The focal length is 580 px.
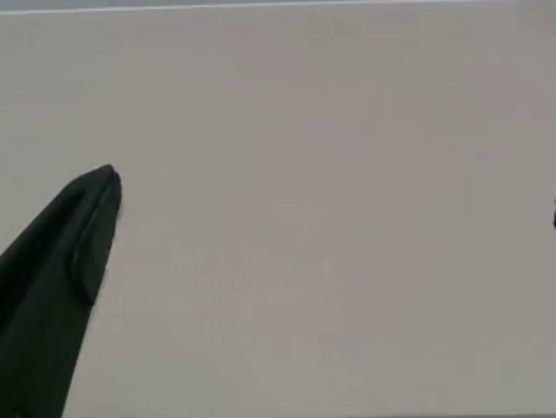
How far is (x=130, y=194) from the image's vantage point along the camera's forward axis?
1.437ft

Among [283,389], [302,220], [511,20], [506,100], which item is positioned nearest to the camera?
[283,389]

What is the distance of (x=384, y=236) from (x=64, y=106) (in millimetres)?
314

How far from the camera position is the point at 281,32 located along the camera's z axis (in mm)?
602

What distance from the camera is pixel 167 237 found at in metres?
0.406

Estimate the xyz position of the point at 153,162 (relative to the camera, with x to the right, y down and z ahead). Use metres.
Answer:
(-0.099, -0.038, 0.463)

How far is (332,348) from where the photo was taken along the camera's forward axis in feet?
1.115

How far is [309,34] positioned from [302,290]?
327mm

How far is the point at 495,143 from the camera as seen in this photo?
1.522 ft

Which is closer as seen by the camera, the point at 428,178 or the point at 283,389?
the point at 283,389

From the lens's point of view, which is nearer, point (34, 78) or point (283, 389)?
point (283, 389)

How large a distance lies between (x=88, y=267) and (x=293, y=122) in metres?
0.400

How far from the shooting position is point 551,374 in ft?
1.054

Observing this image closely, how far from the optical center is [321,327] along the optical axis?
35.1cm

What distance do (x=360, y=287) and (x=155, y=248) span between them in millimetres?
142

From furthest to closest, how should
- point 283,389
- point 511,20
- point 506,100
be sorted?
point 511,20, point 506,100, point 283,389

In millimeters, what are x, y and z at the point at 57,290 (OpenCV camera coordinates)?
(-35, 13, 92)

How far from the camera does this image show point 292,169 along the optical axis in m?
0.449

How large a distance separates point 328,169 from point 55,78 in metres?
0.292

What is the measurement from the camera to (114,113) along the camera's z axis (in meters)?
0.512

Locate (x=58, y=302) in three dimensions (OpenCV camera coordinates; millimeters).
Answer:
(-35, 15, 93)

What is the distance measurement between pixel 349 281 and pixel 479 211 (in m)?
0.116
